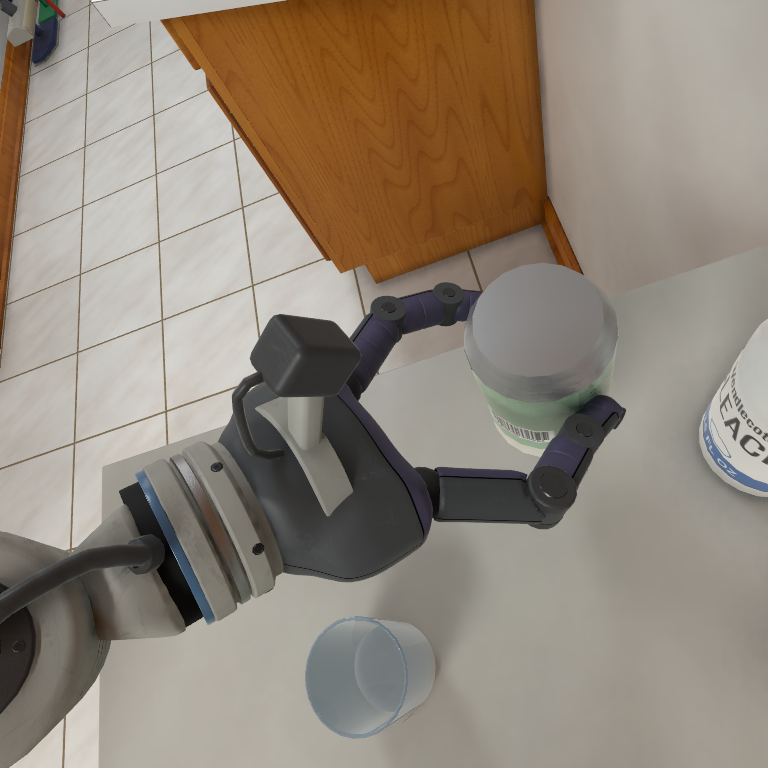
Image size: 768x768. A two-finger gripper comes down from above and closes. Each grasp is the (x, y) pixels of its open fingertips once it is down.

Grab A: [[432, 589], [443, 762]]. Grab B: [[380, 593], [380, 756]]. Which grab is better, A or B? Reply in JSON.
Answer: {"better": "B", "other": "slips"}

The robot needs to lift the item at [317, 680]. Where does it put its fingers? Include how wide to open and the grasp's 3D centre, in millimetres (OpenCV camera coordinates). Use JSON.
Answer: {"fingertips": [[381, 601], [407, 737]], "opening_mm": 82, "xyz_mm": [7, 186, 378]}

